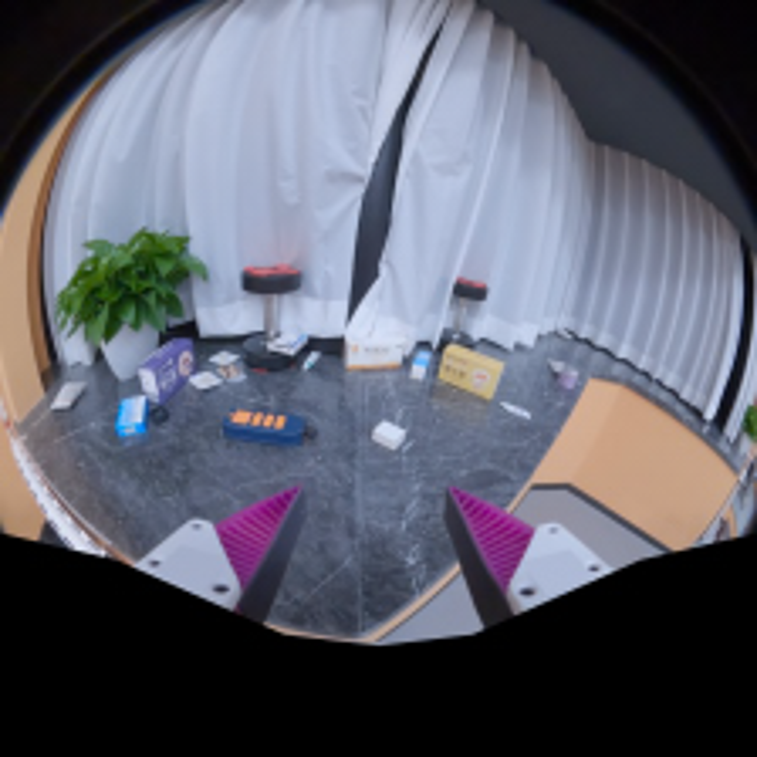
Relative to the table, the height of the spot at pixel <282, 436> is 26 mm.
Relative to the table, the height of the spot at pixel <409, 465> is 0 mm.
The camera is 395 mm above the table.
